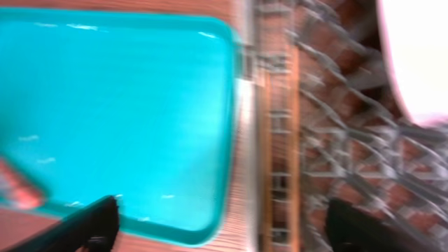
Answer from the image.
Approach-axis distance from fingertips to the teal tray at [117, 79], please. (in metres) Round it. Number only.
0.25

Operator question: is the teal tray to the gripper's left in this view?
yes

